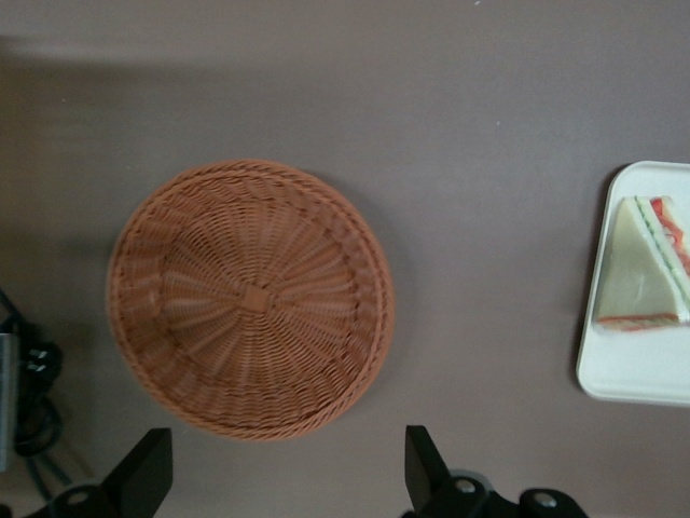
measured depth of the surface at <101, 273>: 48 cm
estimated depth of the tray at <635, 373>: 48 cm
the surface at <137, 341> z distance from camera: 44 cm
estimated 3D distance, the tray at <635, 373> to the surface at <70, 85>: 71 cm
the surface at <287, 163> depth estimate: 45 cm
